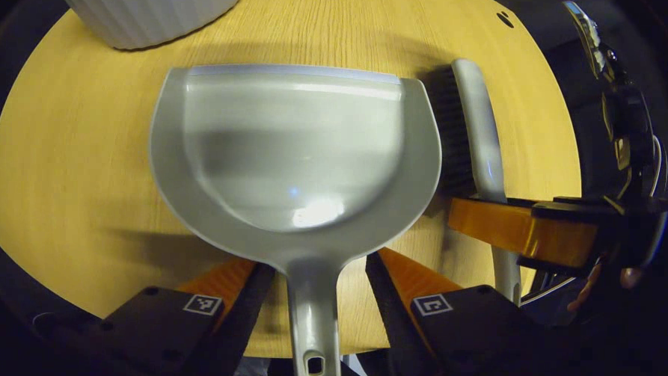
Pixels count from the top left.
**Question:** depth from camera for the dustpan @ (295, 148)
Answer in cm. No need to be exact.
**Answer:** 15 cm

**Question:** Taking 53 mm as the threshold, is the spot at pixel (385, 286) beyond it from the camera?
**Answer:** Yes

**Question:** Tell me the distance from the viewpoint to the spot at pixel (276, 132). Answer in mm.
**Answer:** 144 mm

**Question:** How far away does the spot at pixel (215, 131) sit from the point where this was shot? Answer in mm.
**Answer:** 135 mm

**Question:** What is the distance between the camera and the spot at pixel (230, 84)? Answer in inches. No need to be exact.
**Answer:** 5 in

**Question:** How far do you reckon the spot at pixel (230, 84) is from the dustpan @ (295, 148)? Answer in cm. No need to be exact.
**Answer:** 7 cm

